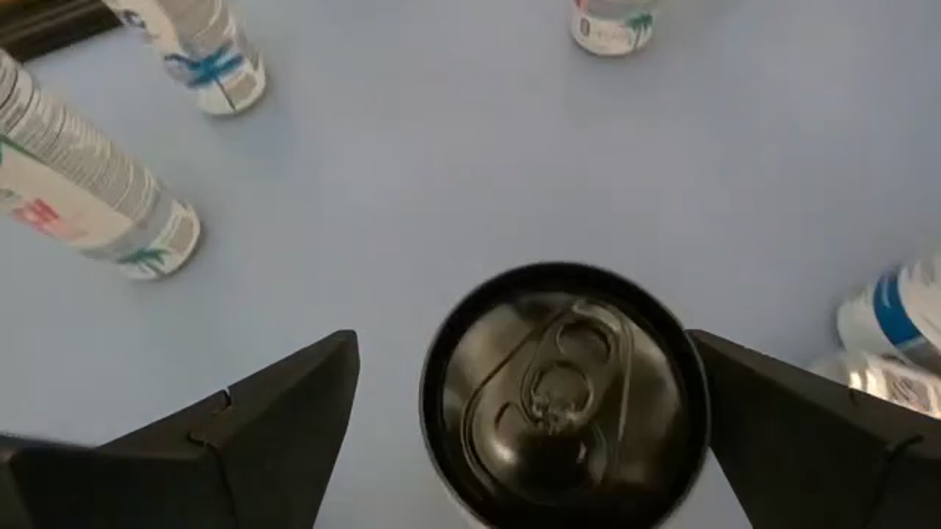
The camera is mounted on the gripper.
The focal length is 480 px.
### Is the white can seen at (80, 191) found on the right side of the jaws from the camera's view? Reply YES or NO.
NO

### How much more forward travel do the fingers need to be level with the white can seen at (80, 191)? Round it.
13 cm

